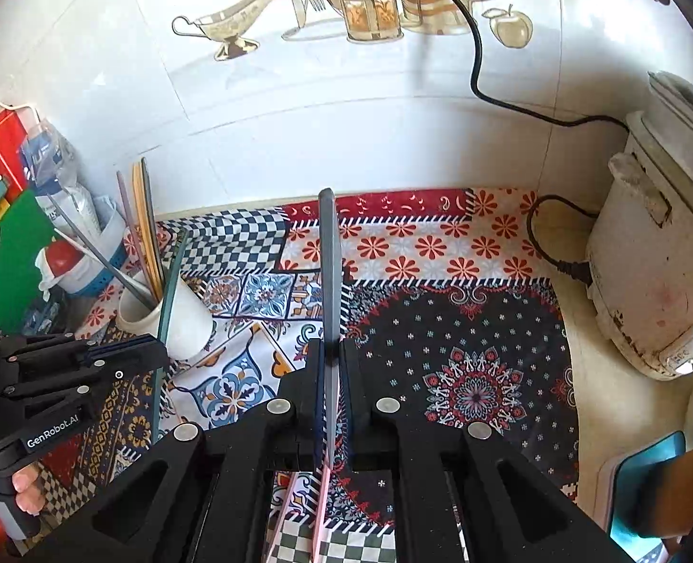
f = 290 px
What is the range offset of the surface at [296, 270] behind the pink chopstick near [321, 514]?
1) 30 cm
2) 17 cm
2)

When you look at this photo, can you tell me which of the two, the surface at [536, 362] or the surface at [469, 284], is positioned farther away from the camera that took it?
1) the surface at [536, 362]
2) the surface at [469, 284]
2)

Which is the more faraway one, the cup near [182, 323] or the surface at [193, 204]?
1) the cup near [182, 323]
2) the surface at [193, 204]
2)

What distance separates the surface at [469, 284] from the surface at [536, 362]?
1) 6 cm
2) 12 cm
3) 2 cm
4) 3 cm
2)

